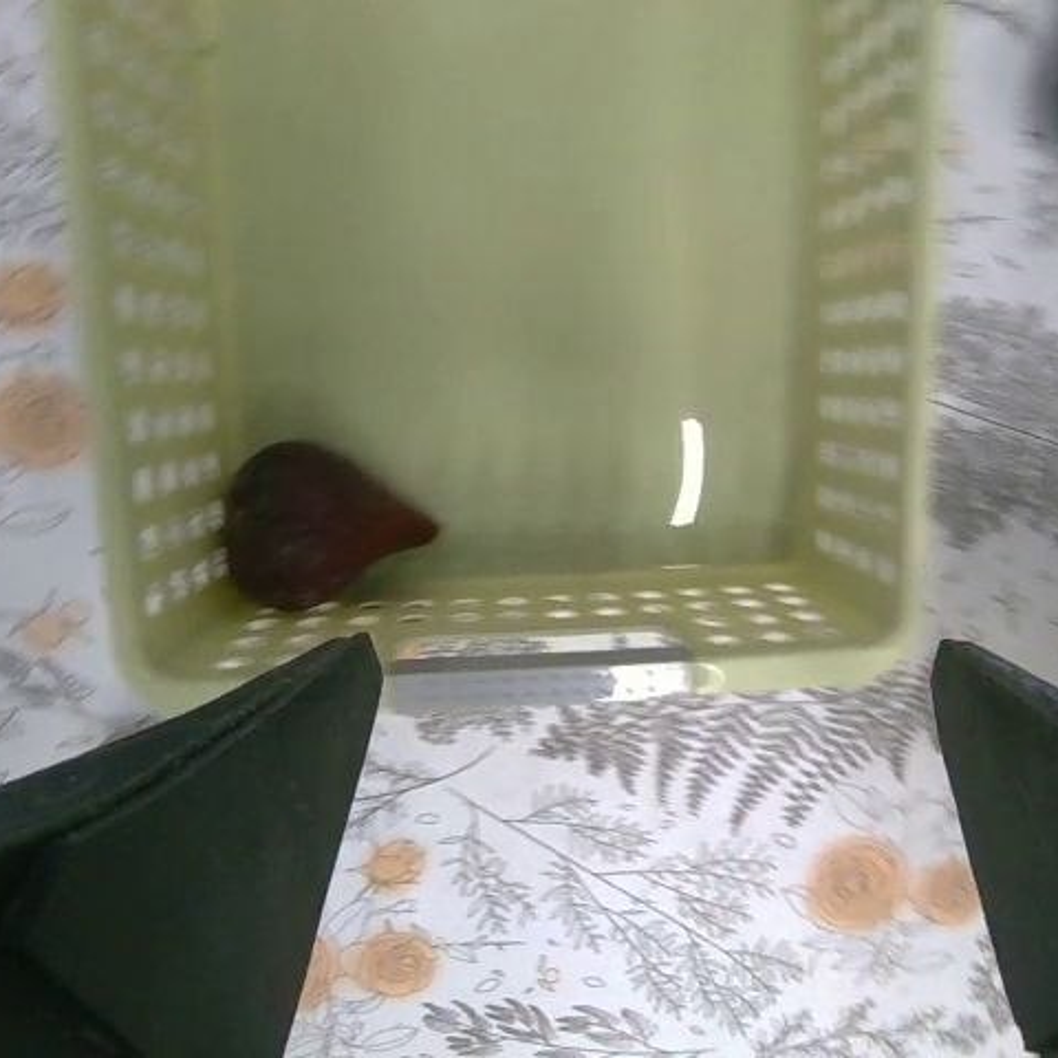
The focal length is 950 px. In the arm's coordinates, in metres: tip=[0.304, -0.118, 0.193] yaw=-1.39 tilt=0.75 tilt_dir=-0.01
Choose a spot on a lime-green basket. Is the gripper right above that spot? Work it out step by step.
Lime-green basket: at (865, 331)
Spot straight below the gripper: (567, 519)
Error right in the picture: about 0.087 m
Error up in the picture: about 0.060 m
Picture right, in the arm's axes = (cos(yaw), sin(yaw)) = (cos(-1.39), sin(-1.39)) = (0.180, -0.984)
Picture up, in the arm's axes = (-sin(yaw), cos(yaw)) = (0.984, 0.180)
Move = error right * picture right + error up * picture up = 0.087 * (0.180, -0.984) + 0.060 * (0.984, 0.180) = (0.075, -0.075) m
Target = tip + move = (0.304, -0.118) + (0.075, -0.075) = (0.379, -0.193) m
Distance to move = sqrt(0.075^2 + (-0.075)^2) = 0.106 m
Lined up (within 0.02 m)? 0.106 >= 0.02, so no
